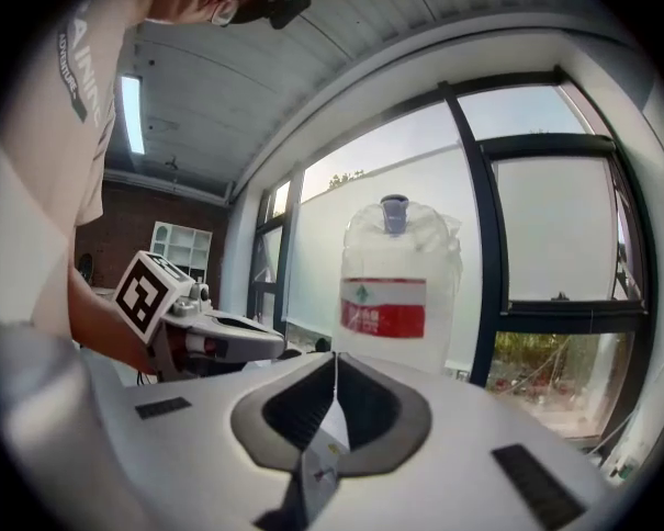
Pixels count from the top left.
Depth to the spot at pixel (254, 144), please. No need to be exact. approximately 1.9 meters
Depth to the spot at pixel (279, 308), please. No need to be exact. approximately 1.7 meters
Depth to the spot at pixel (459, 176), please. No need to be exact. approximately 0.7 meters
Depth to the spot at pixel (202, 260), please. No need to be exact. approximately 2.6 meters
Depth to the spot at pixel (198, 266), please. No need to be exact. approximately 2.5 meters
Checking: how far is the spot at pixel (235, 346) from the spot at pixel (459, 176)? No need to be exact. approximately 1.2 meters
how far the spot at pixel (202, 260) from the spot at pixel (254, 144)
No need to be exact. approximately 2.1 meters
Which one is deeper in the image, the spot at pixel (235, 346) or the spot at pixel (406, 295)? the spot at pixel (406, 295)
